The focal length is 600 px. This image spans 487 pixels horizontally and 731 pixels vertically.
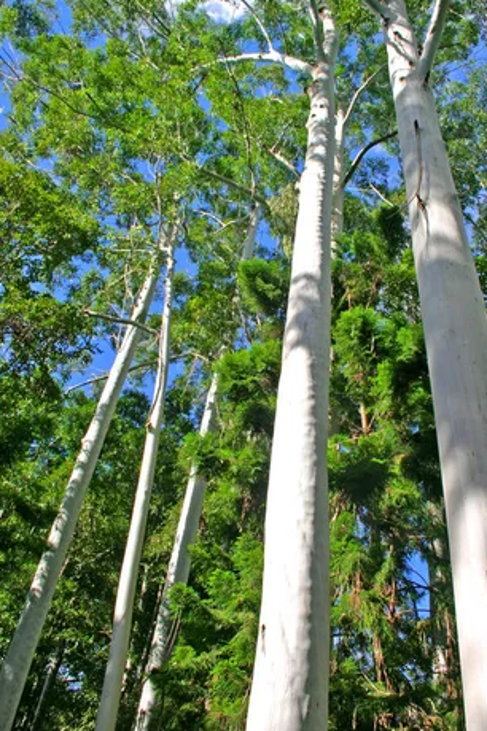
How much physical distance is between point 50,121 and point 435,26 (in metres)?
9.64

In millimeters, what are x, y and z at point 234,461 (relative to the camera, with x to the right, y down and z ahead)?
(-83, 970, 6195)

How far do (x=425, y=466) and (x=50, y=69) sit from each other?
11701 millimetres

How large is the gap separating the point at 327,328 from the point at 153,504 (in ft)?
32.6

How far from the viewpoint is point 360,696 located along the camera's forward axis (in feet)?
13.8

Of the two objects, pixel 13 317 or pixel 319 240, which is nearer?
pixel 319 240

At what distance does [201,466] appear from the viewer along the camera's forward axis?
6363 mm

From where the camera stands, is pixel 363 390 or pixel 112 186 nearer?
pixel 363 390

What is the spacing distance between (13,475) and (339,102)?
30.0 feet

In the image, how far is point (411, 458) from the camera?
17.7ft

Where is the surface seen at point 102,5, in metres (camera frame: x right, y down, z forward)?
(-3.31, -8.47, 13.69)

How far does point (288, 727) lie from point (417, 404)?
12.0 feet

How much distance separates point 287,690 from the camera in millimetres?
2186

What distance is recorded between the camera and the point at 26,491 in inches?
420

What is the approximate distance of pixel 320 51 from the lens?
596cm

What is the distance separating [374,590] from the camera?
4.51 meters

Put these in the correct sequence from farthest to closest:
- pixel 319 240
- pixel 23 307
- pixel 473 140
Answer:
pixel 473 140 > pixel 23 307 > pixel 319 240

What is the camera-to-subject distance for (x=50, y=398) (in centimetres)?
679

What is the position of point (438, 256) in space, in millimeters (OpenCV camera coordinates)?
(924, -516, 2770)

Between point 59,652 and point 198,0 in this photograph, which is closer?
point 198,0

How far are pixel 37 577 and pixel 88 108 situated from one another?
8.49 metres

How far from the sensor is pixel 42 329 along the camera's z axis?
20.6ft

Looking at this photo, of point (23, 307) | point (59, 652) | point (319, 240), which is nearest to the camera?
point (319, 240)
